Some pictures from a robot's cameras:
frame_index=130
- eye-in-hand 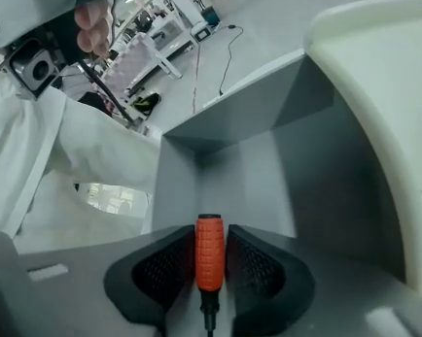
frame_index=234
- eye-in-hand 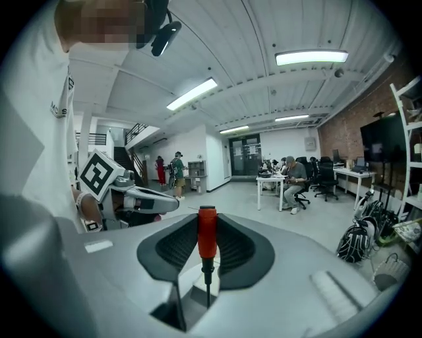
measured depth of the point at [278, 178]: 1.8m
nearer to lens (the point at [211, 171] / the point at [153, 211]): The point at [153, 211]
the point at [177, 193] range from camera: 3.2m
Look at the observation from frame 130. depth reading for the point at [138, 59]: 1.3m
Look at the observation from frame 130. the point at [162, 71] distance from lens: 2.0m
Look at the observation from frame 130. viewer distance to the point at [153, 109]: 1.7m
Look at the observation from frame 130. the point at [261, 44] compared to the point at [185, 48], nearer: The point at [261, 44]
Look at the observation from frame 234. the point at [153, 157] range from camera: 5.4m
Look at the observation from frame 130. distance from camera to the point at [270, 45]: 1.0m
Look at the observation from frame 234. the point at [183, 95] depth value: 1.6m
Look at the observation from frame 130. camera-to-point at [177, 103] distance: 1.4m
